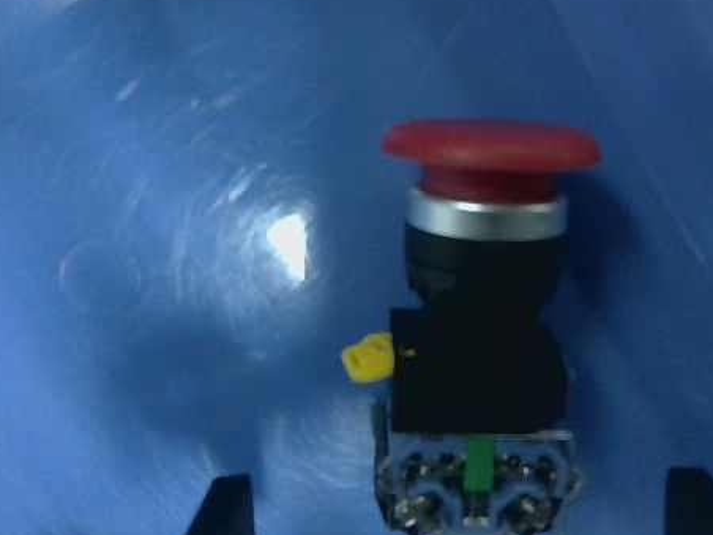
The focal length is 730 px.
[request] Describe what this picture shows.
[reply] A red mushroom-head push button with a black body and a metal-terminal block lies on a shiny, scratched blue surface, with dark gripper tips at the bottom edge.
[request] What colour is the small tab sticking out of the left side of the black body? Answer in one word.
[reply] Yellow
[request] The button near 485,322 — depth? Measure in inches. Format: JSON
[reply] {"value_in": 5.1}
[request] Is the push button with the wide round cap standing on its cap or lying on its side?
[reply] Lying on its side
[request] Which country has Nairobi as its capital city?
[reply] Kenya
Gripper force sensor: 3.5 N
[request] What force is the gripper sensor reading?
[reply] The gripper force sensor reads 3.5 N.
